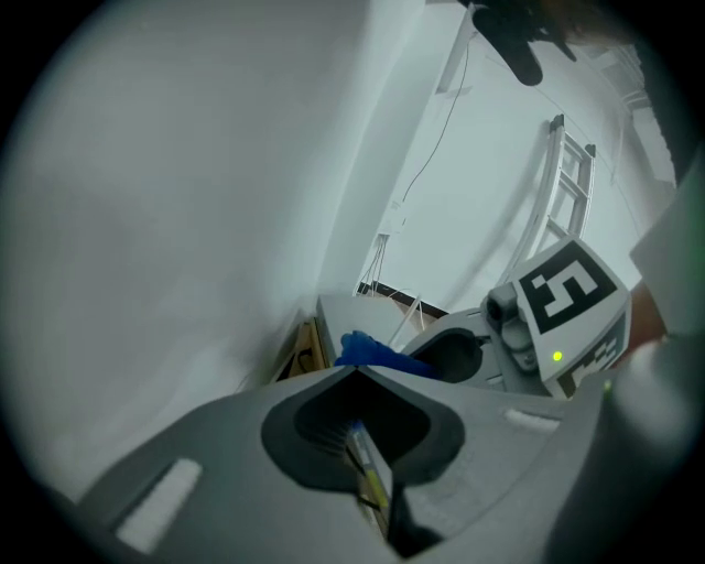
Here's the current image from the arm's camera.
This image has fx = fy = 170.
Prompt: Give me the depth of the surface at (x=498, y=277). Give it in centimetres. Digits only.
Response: 104.9

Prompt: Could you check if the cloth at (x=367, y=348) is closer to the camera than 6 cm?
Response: no

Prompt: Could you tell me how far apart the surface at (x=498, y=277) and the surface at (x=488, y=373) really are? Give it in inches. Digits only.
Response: 54.9

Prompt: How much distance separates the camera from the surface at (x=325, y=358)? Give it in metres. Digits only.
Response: 0.295

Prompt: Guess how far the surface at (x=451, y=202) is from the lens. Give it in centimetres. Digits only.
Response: 93.7

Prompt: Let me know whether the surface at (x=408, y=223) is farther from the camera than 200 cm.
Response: no

